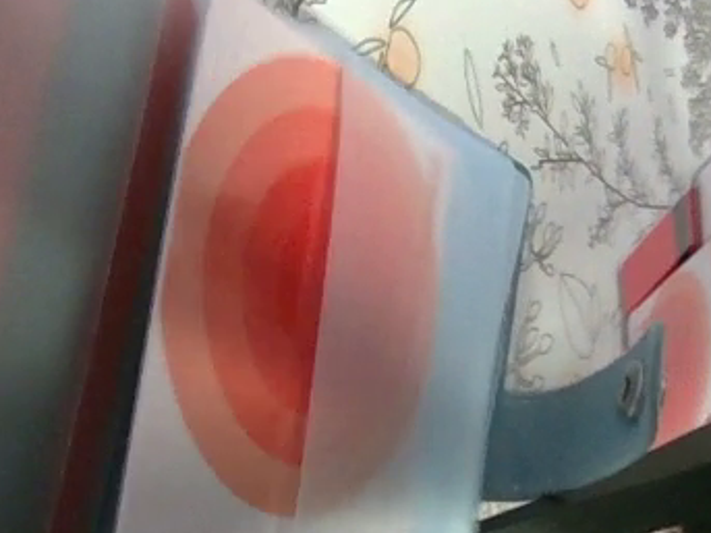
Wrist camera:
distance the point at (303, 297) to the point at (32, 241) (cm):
3.4
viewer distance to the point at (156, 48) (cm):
9.2
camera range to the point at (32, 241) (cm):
8.1
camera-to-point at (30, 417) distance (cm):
8.3
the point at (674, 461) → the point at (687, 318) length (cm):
9.2
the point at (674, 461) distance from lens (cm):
16.7
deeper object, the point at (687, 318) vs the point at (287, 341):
point at (687, 318)
